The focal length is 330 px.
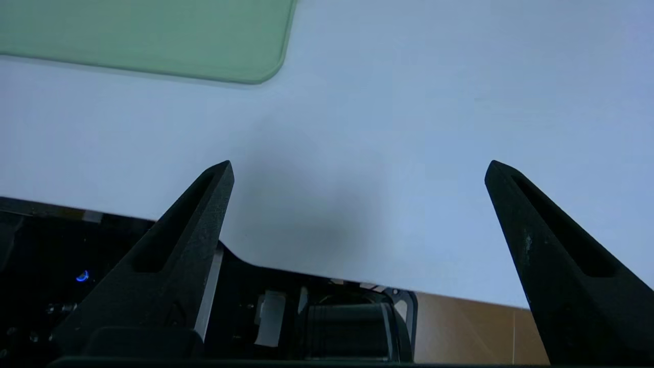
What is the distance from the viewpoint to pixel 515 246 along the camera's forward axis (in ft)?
0.322

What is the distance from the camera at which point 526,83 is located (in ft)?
1.057

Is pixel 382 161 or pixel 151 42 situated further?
pixel 151 42

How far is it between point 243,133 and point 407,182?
0.160 metres

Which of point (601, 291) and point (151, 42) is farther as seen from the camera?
point (151, 42)

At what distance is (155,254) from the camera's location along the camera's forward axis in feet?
0.261

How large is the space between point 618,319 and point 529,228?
3.1cm

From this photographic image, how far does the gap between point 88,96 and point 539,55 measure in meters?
0.452

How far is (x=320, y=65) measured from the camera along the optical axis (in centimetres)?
33.1

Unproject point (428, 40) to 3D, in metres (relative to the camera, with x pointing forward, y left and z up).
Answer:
(0.335, -0.101, 0.148)

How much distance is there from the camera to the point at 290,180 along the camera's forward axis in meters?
0.304

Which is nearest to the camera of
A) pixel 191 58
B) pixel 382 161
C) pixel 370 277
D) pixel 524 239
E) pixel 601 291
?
pixel 601 291

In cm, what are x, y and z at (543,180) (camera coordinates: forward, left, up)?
(29.9, -19.4, 0.5)

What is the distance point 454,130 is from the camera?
0.312 m

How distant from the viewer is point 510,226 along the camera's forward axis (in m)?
0.102

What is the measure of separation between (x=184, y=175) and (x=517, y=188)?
0.928 feet

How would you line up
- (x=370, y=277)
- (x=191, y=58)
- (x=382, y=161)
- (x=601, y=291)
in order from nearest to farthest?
1. (x=601, y=291)
2. (x=370, y=277)
3. (x=382, y=161)
4. (x=191, y=58)

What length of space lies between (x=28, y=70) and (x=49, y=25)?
0.174 feet

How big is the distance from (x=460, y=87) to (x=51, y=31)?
422 millimetres

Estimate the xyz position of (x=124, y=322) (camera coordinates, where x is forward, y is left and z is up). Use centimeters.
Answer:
(6.0, 3.8, -2.5)

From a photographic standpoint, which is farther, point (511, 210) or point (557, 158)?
point (557, 158)

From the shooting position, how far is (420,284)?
0.922 ft

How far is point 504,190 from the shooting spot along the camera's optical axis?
10.5cm
